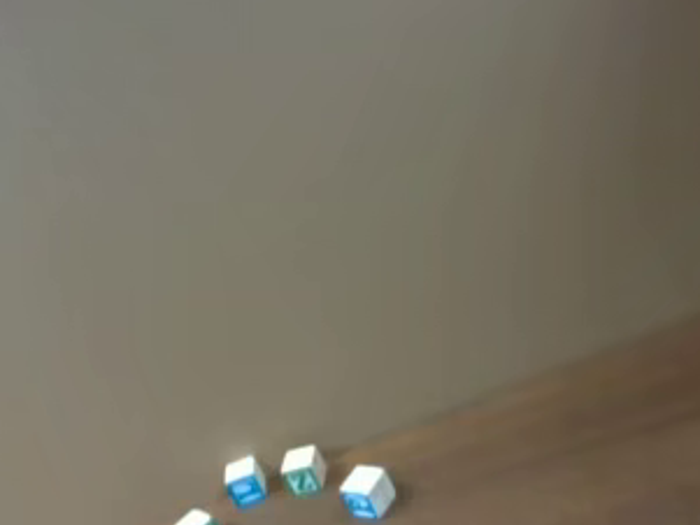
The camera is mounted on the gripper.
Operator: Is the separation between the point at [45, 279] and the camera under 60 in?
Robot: Yes
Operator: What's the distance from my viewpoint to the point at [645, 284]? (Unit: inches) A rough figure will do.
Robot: ~27 in
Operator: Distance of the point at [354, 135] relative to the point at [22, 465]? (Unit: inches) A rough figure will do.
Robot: ~17 in
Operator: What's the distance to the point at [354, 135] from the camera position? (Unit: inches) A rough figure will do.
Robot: ~24 in
